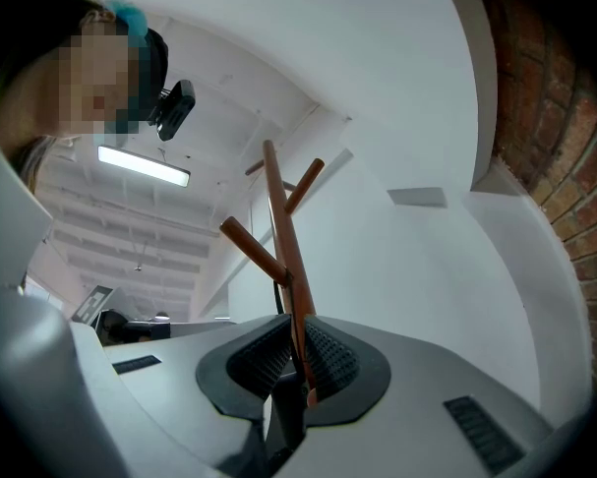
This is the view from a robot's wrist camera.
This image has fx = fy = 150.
The camera is separated from the spot at [272, 131] by 5.2 feet.
The camera is separated from the spot at [206, 317] by 10.9 feet.
The camera is separated from the spot at [171, 317] by 13.2 feet.
The camera is separated from the spot at [382, 281] by 1.9 feet.
The camera is separated from the spot at [261, 135] by 5.3 feet.
